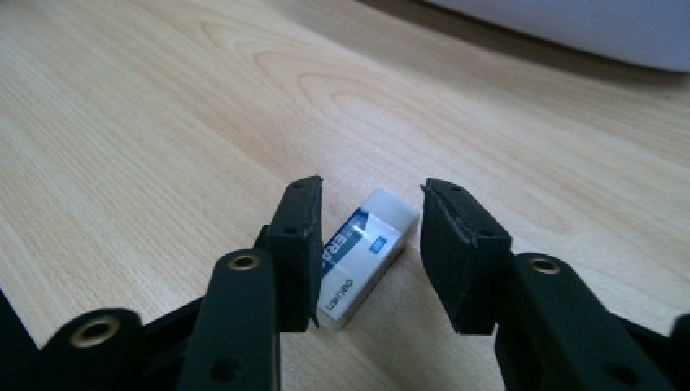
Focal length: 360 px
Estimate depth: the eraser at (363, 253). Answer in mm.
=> 107 mm
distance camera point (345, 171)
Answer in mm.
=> 136 mm
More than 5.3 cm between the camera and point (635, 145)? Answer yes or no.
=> yes
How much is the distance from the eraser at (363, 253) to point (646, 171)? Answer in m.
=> 0.107 m
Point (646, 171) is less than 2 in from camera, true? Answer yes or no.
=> no
